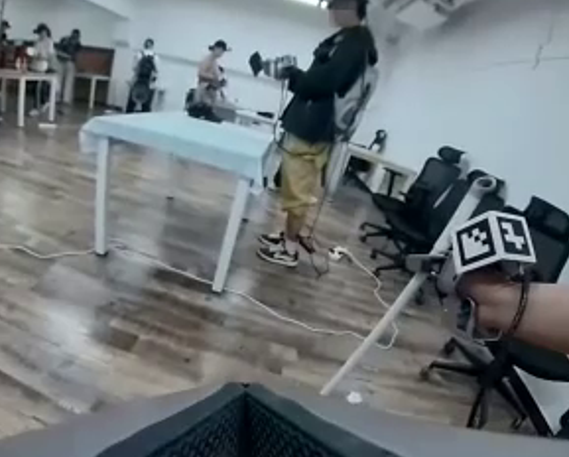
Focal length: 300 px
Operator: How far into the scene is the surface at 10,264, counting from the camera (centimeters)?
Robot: 111.6 cm.
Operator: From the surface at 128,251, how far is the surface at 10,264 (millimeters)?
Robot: 656 mm.
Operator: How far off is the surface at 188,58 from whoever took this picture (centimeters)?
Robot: 535.4 cm.
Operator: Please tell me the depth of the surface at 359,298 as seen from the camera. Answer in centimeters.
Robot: 196.7 cm.
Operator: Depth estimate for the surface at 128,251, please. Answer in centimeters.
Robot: 159.2 cm.
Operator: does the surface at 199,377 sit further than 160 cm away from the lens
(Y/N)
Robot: N.
